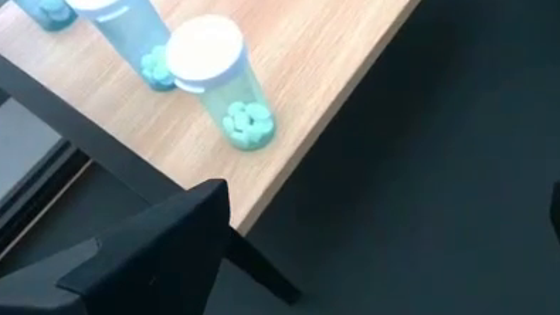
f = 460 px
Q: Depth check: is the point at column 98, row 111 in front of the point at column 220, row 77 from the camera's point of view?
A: no
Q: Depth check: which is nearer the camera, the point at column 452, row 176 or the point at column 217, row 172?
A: the point at column 217, row 172
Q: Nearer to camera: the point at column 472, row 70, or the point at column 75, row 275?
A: the point at column 75, row 275
